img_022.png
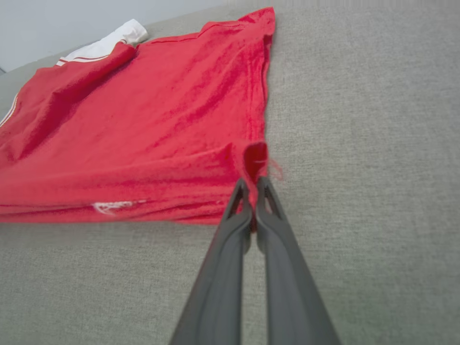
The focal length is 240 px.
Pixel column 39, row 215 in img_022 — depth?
about 9.0 inches
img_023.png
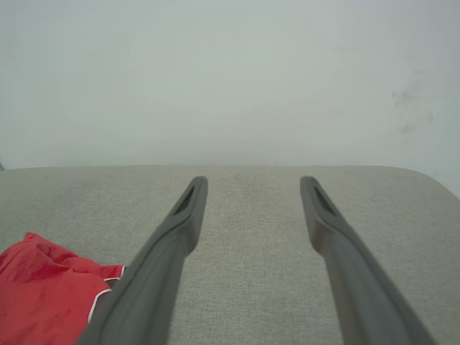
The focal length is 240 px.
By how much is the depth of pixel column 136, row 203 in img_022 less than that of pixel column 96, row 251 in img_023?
5.2 inches
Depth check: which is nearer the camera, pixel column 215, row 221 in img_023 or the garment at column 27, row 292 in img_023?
the garment at column 27, row 292 in img_023
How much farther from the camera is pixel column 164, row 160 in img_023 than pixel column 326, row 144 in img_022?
24.3 inches
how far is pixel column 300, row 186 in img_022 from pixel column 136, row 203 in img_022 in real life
about 5.1 inches
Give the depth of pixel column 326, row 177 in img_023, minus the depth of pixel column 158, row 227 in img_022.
10.1 inches
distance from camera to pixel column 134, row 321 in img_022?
about 6.5 inches
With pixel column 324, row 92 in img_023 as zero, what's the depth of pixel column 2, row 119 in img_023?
about 10.3 inches
